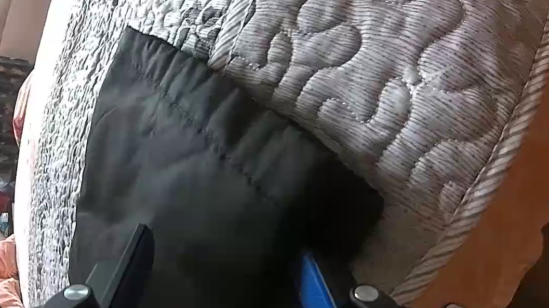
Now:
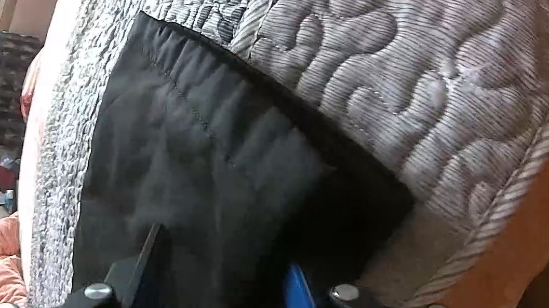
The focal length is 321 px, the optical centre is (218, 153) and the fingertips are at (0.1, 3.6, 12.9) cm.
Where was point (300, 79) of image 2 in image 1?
[272, 94]
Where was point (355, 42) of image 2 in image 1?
[321, 56]
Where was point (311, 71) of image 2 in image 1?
[282, 87]
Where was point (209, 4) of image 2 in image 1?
[187, 26]
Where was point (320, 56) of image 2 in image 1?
[290, 71]
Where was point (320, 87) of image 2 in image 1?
[291, 102]
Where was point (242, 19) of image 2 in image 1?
[217, 39]
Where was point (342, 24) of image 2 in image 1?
[309, 40]
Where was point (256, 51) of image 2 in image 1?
[231, 70]
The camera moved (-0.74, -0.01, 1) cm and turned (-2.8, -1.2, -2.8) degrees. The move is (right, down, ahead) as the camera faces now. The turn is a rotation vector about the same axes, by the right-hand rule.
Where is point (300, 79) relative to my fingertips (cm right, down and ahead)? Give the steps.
Match in image 1: (272, 94)
Lens distortion: too large to triangulate
Depth by eye ≈ 15.6 cm
Right of the camera ≈ 4.2 cm
Down from the camera ≈ -3.8 cm
Offset = (right, down, depth) − fingertips = (4.2, -3.8, 15.6) − (0.1, 3.6, 12.9) = (4.1, -7.4, 2.7) cm
Would the fingertips close on that exact spot? no
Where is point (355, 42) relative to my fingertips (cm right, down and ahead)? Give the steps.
Match in image 1: (321, 56)
Lens distortion: too large to triangulate
Depth by eye ≈ 13.4 cm
Right of the camera ≈ 6.4 cm
Down from the camera ≈ -5.2 cm
Offset = (right, down, depth) − fingertips = (6.4, -5.2, 13.4) − (0.1, 3.6, 12.9) = (6.3, -8.8, 0.5) cm
Would the fingertips close on that exact spot? no
